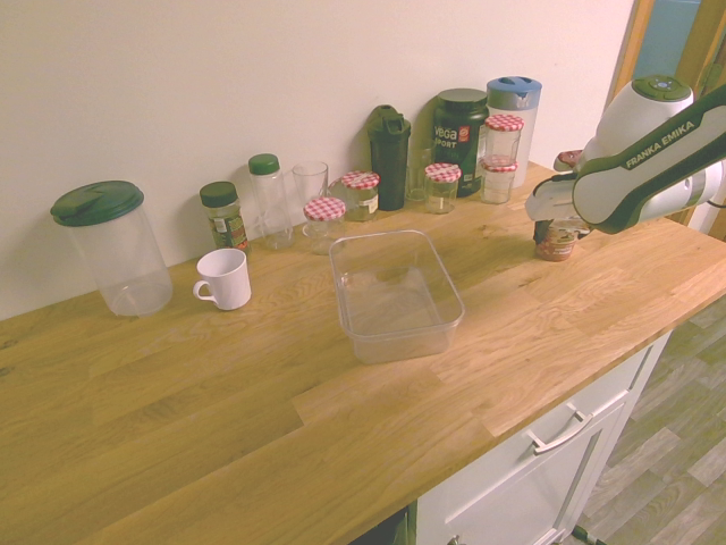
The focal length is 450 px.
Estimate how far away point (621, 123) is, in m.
0.591
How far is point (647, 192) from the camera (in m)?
0.499
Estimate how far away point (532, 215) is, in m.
0.748
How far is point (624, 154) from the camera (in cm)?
50.9
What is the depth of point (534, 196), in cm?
73.4
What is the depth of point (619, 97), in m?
0.589
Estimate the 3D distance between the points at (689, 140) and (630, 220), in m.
0.126
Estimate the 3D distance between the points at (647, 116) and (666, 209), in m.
0.119
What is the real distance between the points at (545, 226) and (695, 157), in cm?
36.0
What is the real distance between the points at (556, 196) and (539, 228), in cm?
12.1
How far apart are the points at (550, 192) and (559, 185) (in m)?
0.019
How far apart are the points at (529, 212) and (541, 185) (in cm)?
6.3
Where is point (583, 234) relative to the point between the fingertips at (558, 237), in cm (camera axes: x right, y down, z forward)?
4.1, -0.5, -1.4
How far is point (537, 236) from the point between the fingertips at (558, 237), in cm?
5.3
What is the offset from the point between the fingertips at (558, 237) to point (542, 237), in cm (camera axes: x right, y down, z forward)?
-4.4, 0.3, -3.3
